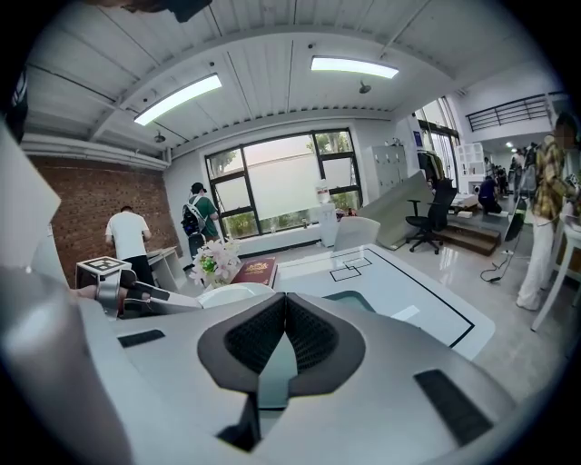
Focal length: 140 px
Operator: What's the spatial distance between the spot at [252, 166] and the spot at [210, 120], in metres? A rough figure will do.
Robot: about 1.34 metres
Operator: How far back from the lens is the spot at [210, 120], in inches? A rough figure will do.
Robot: about 79 inches
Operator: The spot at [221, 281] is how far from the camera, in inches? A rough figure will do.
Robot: about 20 inches
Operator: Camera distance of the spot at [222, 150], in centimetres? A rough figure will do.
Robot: about 284 centimetres
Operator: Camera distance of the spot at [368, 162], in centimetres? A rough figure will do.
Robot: about 250 centimetres
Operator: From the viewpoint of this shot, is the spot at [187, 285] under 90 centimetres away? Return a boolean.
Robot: false
